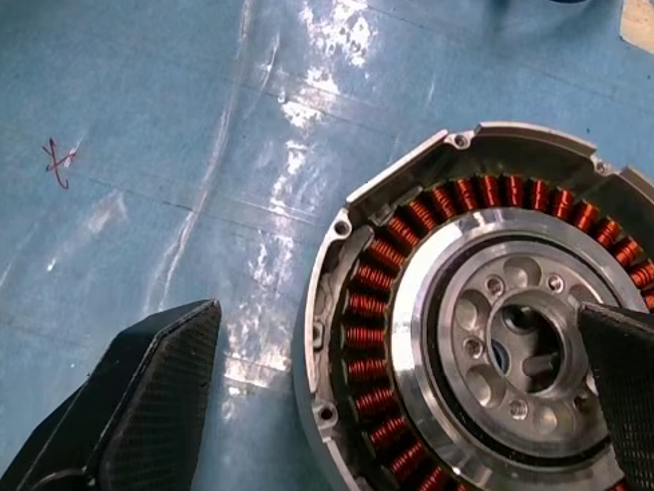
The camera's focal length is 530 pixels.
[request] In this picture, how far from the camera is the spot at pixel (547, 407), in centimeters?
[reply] Approximately 10.0 cm
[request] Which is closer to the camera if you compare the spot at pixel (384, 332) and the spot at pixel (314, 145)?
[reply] The spot at pixel (384, 332)
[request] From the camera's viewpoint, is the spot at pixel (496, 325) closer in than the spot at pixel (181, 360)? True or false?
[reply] False
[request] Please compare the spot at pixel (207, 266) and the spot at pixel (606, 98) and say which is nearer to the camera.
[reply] The spot at pixel (207, 266)
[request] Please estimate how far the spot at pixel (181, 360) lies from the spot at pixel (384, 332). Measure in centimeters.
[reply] Approximately 4.0 cm
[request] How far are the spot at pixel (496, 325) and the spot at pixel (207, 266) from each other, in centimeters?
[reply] Approximately 6.6 cm
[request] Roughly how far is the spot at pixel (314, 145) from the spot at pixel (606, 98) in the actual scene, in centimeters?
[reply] Approximately 9.9 cm
